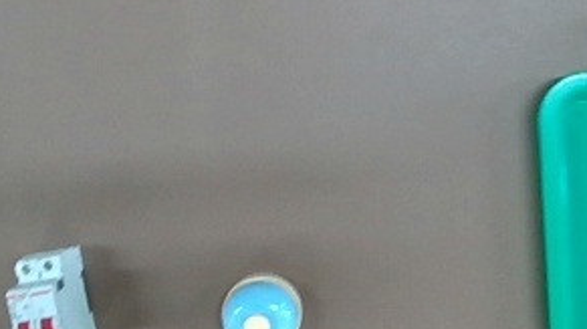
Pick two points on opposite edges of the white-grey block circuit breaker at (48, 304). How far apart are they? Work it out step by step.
Real size ≈ 6.2 cm
Edge pixels: (8, 313), (87, 297)
Size in pixels = √((87 − 8)² + (313 − 297)²) = 81 px
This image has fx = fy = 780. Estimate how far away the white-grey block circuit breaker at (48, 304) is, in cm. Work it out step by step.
Depth = focal length × real size / size in pixels = 780 × 6.2 / 81 = 59.7 cm
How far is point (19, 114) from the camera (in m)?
0.635
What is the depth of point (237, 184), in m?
0.636
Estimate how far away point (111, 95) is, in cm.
63.3
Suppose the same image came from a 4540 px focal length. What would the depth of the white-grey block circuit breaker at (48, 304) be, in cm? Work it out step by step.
Depth = focal length × real size / size in pixels = 4540 × 6.2 / 81 = 347.5 cm
